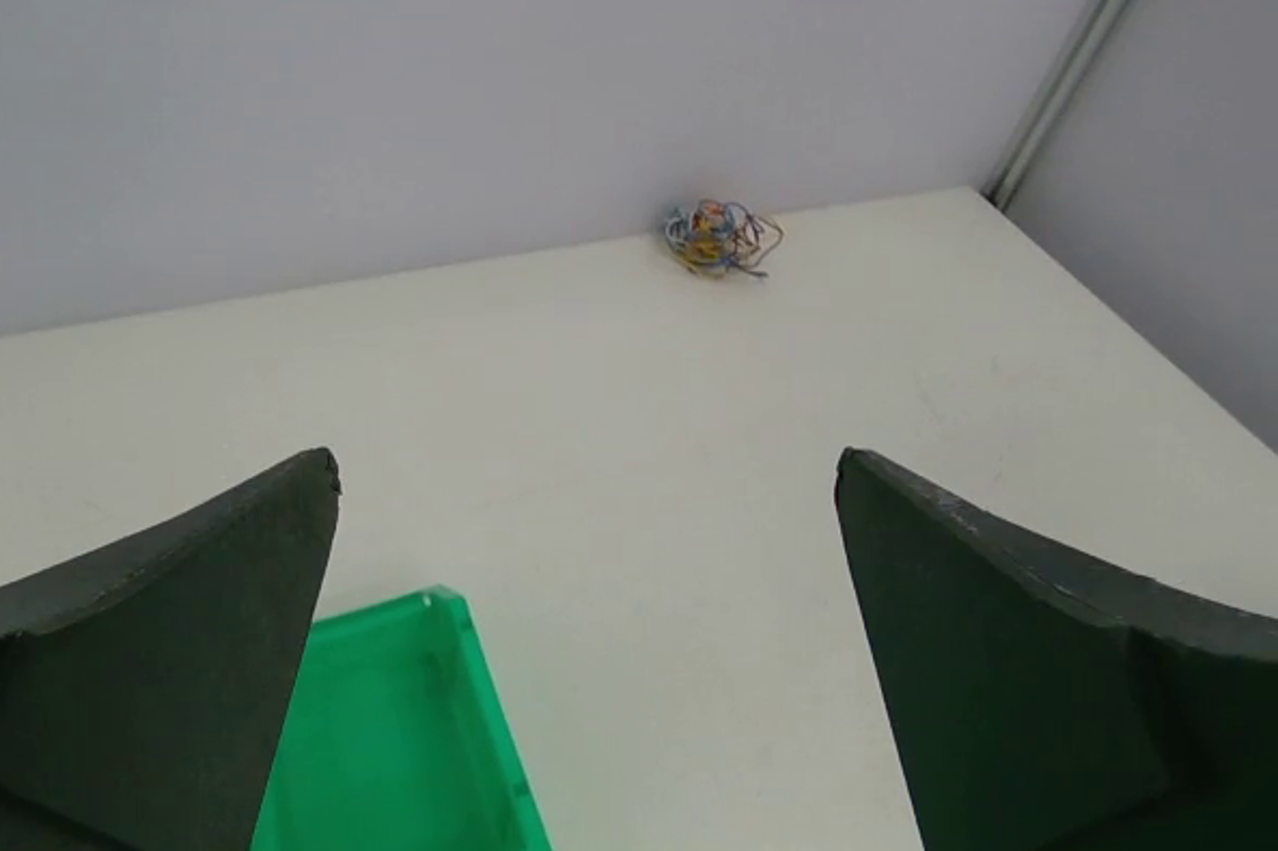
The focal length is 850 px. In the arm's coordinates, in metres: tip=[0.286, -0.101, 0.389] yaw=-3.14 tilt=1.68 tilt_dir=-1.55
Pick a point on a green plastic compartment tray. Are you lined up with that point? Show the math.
Green plastic compartment tray: at (399, 778)
Where the gripper would land, going straight down: below the image
Error right in the image ≈ -0.052 m
Error up in the image ≈ 0.074 m
Image right, in the arm's axes = (cos(yaw), sin(yaw)) = (cos(-3.14), sin(-3.14)) = (-1.000, -0.002)
Image up, in the arm's axes = (-sin(yaw), cos(yaw)) = (0.002, -1.000)
Move = error right × image right + error up × image up = -0.052 × (-1.000, -0.002) + 0.074 × (0.002, -1.000) = (0.052, -0.074) m
Goal = tip + move = (0.286, -0.101) + (0.052, -0.074) = (0.338, -0.175) m
Length of the move = √(0.052² + (-0.074)²) = 0.090 m
Lined up (within 0.02 m)? 0.090 ≥ 0.02, so no
